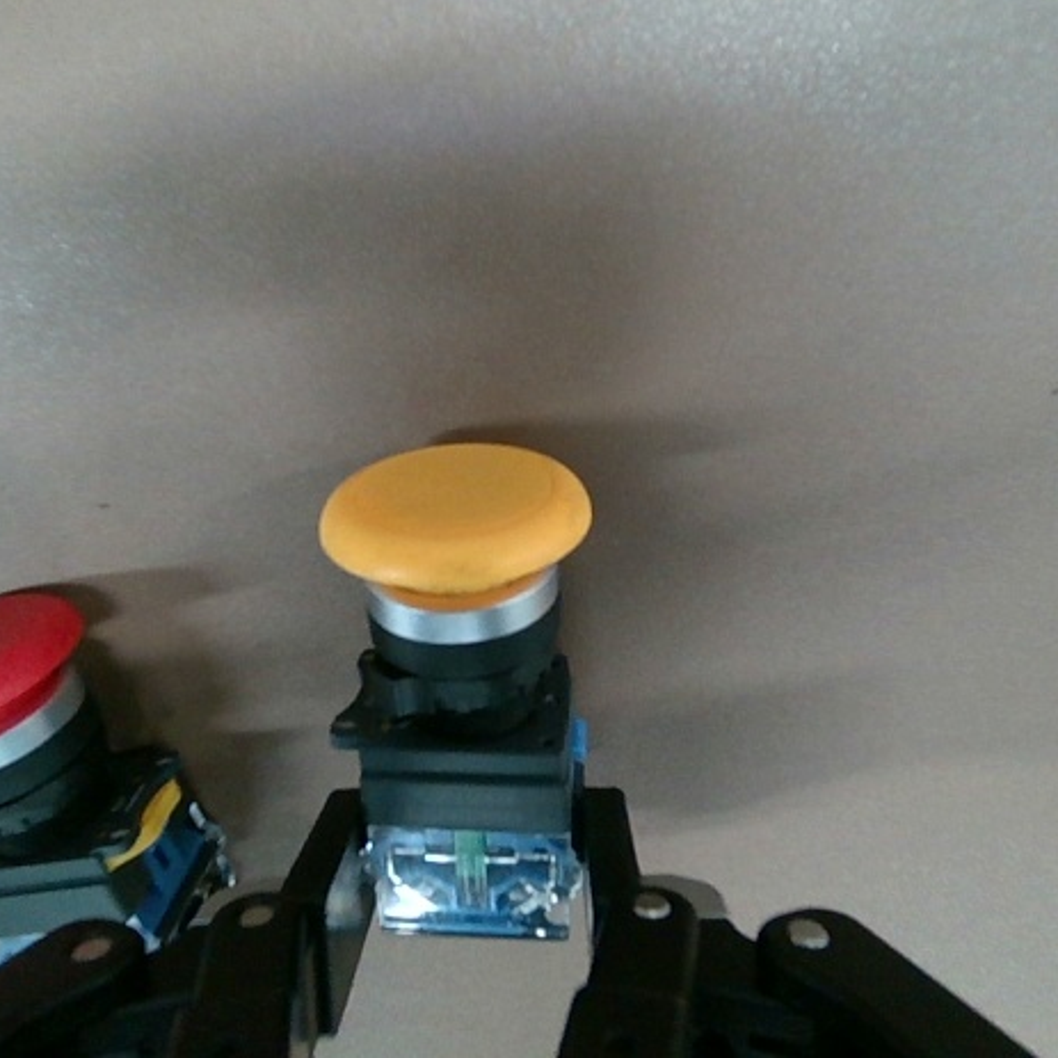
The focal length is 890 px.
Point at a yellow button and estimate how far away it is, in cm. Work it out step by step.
Pixel: (449, 519)
Endpoints: (321, 521), (590, 521)
Size in pixels = 590 - 321 = 269 px
Actual size ≈ 4.0 cm
Depth = focal length × actual size / size in pixels = 890 × 4.0 / 269 = 13.2 cm
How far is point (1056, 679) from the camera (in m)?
0.158
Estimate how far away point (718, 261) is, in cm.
13.4
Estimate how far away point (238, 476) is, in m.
0.153
